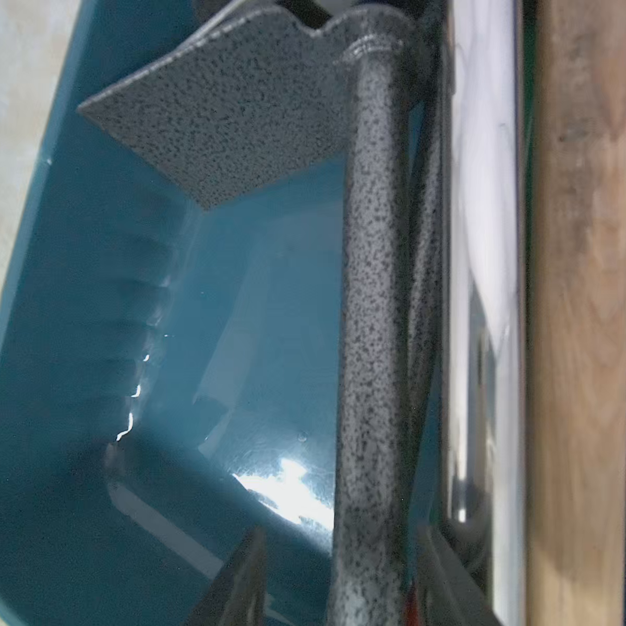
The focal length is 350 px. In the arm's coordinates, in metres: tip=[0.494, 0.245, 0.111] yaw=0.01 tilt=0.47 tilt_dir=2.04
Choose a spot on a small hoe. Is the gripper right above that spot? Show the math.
Small hoe: pixel (369, 303)
Where the gripper would land: (346, 533)
Gap right in the image ≈ 0.005 m
Gap up in the image ≈ 0.058 m
Image right, in the arm's axes = (cos(yaw), sin(yaw)) = (cos(0.01), sin(0.01)) = (1.000, 0.010)
Image up, in the arm's axes = (-sin(yaw), cos(yaw)) = (-0.010, 1.000)
Move = gap right × image right + gap up × image up = 0.005 × (1.000, 0.010) + 0.058 × (-0.010, 1.000) = (0.004, 0.058) m
New position = tip + move = (0.494, 0.245) + (0.004, 0.058) = (0.498, 0.303) m
Distance to move = √(0.004² + 0.058²) = 0.058 m
Lined up (within 0.02 m)? 0.058 ≥ 0.02, so no
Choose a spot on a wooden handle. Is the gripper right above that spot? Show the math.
Wooden handle: pixel (580, 326)
Where the gripper would land: (346, 533)
Gap right in the image ≈ 0.060 m
Gap up in the image ≈ 0.052 m
Image right, in the arm's axes = (cos(yaw), sin(yaw)) = (cos(0.01), sin(0.01)) = (1.000, 0.010)
Image up, in the arm's axes = (-sin(yaw), cos(yaw)) = (-0.010, 1.000)
Move = gap right × image right + gap up × image up = 0.060 × (1.000, 0.010) + 0.052 × (-0.010, 1.000) = (0.059, 0.053) m
New position = tip + move = (0.494, 0.245) + (0.059, 0.053) = (0.553, 0.298) m
Distance to move = √(0.059² + 0.053²) = 0.079 m
Lined up (within 0.02 m)? 0.079 ≥ 0.02, so no
